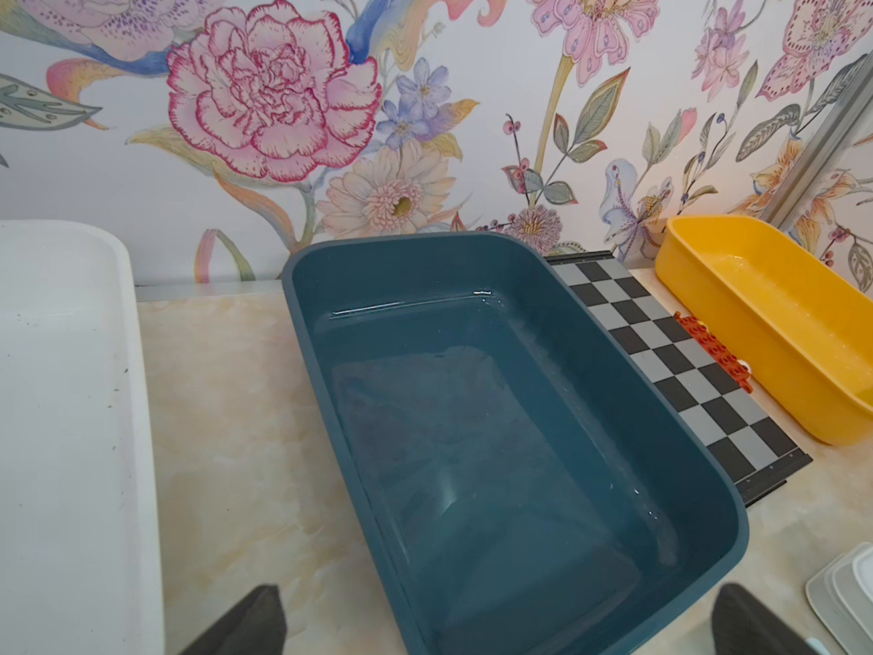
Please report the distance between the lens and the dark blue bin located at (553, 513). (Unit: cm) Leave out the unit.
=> 34.3
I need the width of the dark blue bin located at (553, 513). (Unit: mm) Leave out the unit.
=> 350
